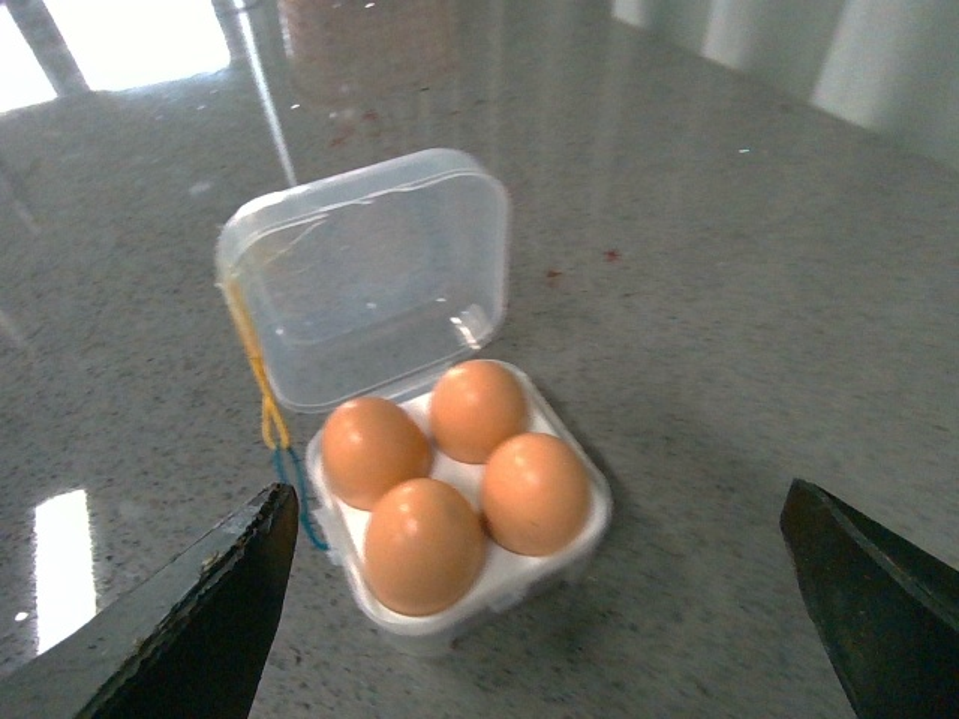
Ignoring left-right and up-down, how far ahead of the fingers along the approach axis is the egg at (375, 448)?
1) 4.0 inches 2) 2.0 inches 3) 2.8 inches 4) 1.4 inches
1
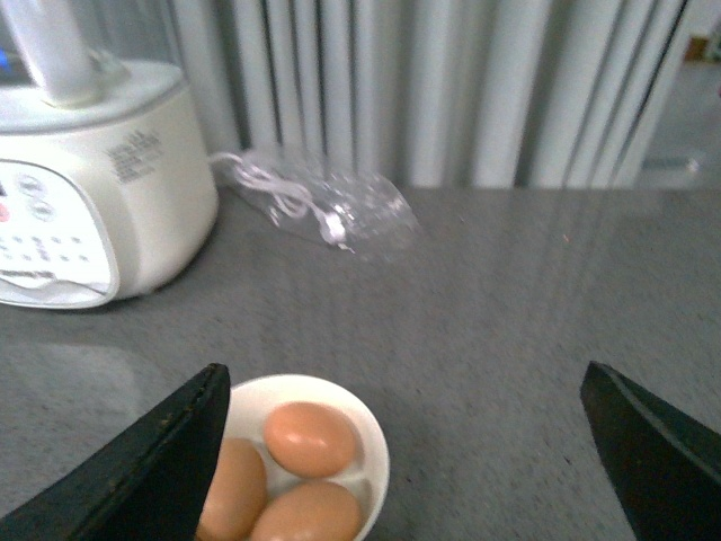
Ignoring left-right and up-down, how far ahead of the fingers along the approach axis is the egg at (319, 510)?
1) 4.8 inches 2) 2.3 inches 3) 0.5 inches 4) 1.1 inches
2
